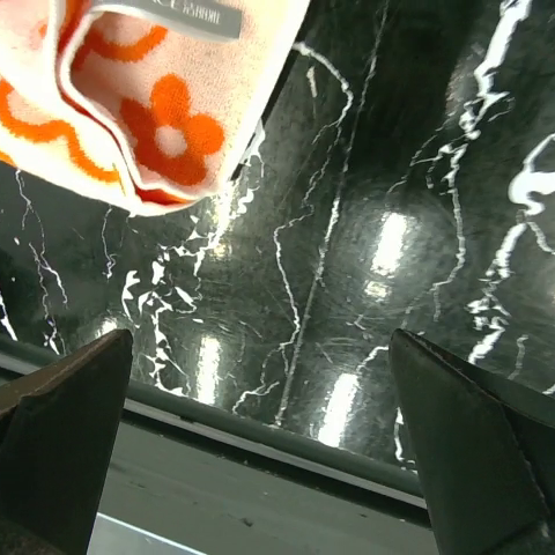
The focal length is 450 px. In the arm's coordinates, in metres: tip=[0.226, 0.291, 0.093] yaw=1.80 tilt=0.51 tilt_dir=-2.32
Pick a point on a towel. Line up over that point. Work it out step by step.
Towel: pixel (133, 112)
Spot straight below the gripper: (312, 250)
Gap right in the picture ≈ -0.080 m
Gap up in the picture ≈ 0.064 m
Picture right, in the arm's axes = (cos(yaw), sin(yaw)) = (cos(1.80), sin(1.80)) = (-0.227, 0.974)
Picture up, in the arm's axes = (-sin(yaw), cos(yaw)) = (-0.974, -0.227)
Move = gap right × picture right + gap up × picture up = -0.080 × (-0.227, 0.974) + 0.064 × (-0.974, -0.227) = (-0.044, -0.092) m
Goal = tip + move = (0.226, 0.291) + (-0.044, -0.092) = (0.182, 0.199) m
Length of the move = √((-0.044)² + (-0.092)²) = 0.102 m
Lined up before the move (within 0.02 m)? 0.102 ≥ 0.02, so no
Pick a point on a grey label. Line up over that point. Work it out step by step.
Grey label: pixel (207, 20)
Spot straight below the gripper: (312, 250)
Gap right in the picture ≈ -0.038 m
Gap up in the picture ≈ 0.098 m
Picture right, in the arm's axes = (cos(yaw), sin(yaw)) = (cos(1.80), sin(1.80)) = (-0.227, 0.974)
Picture up, in the arm's axes = (-sin(yaw), cos(yaw)) = (-0.974, -0.227)
Move = gap right × picture right + gap up × picture up = -0.038 × (-0.227, 0.974) + 0.098 × (-0.974, -0.227) = (-0.087, -0.059) m
Goal = tip + move = (0.226, 0.291) + (-0.087, -0.059) = (0.139, 0.232) m
Length of the move = √((-0.087)² + (-0.059)²) = 0.105 m
Lined up before the move (within 0.02 m)? 0.105 ≥ 0.02, so no
